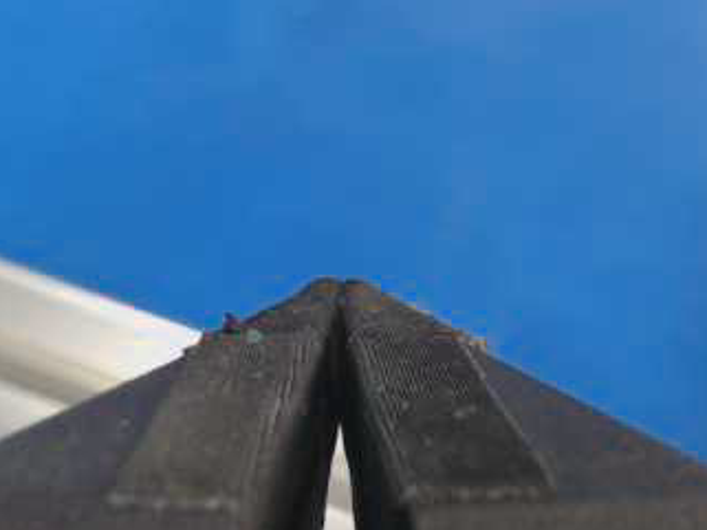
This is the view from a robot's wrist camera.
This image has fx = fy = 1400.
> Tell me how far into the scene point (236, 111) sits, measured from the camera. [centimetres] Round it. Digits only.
27
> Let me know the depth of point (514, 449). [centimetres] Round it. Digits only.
9
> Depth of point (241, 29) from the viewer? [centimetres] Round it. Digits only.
28
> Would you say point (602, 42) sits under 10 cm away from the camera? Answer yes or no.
no
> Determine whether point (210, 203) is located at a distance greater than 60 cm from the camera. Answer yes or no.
no
